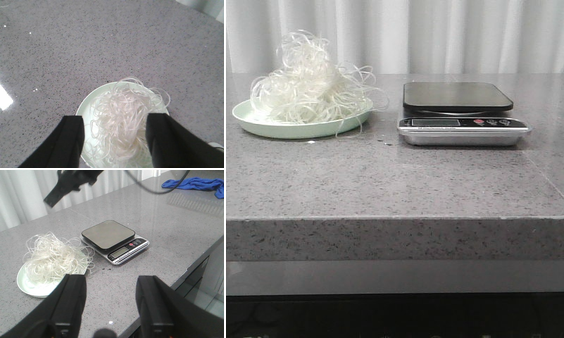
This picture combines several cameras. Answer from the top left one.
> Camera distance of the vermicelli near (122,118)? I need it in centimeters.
26.5 cm
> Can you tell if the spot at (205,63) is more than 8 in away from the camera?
yes
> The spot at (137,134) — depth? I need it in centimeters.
25.3 cm
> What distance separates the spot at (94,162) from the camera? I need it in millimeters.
295 mm
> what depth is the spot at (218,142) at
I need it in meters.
0.317 m
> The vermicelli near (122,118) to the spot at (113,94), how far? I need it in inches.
2.4 in
